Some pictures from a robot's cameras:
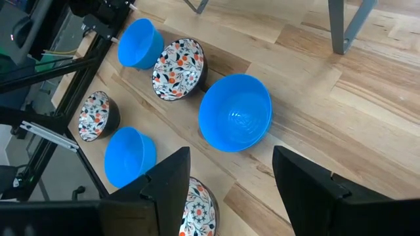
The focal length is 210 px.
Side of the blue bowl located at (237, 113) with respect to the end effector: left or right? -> Right
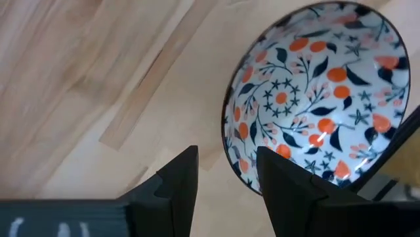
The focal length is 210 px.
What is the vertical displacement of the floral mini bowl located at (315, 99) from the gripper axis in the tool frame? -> 16 mm up
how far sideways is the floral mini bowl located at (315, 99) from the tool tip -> 67 mm right
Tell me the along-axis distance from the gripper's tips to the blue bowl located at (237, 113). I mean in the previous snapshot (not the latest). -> 246 mm
